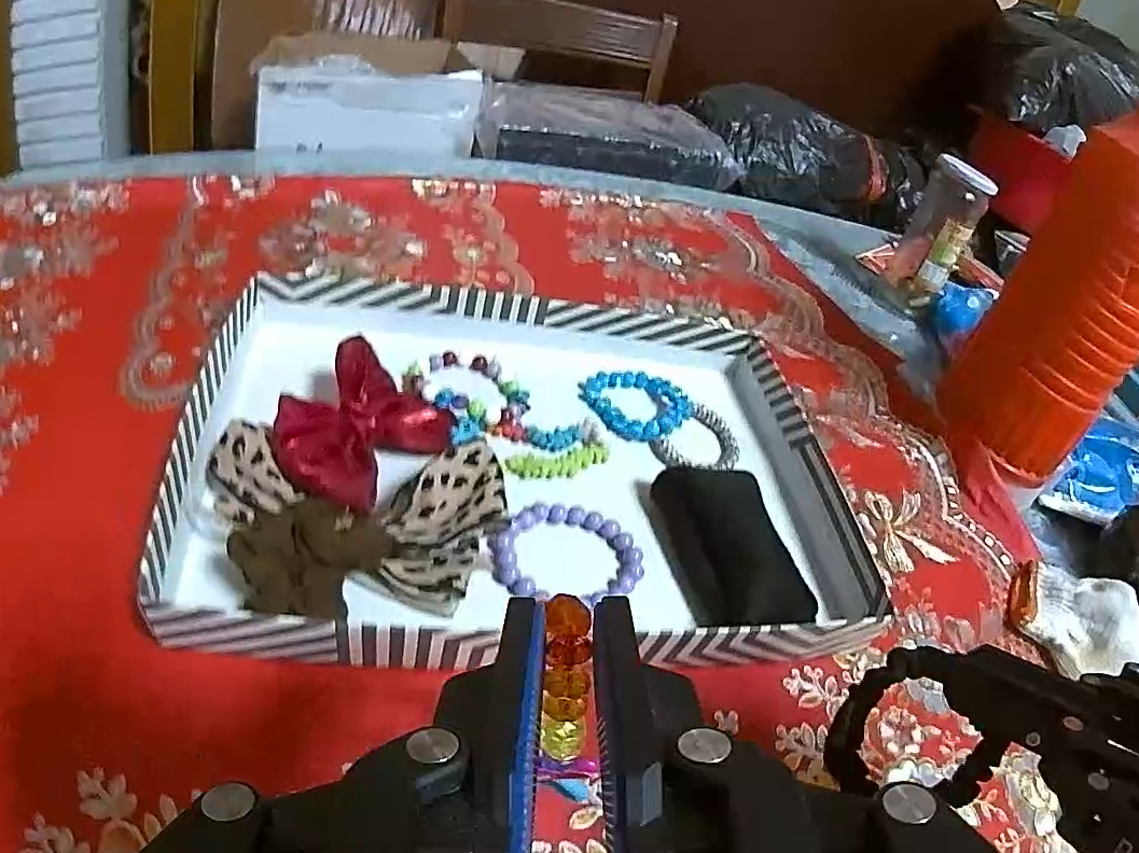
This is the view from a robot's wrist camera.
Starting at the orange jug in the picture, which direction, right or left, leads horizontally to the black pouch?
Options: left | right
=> left
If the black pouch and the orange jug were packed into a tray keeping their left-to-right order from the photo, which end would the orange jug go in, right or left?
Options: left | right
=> right
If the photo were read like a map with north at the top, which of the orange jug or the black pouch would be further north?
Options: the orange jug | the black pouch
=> the orange jug
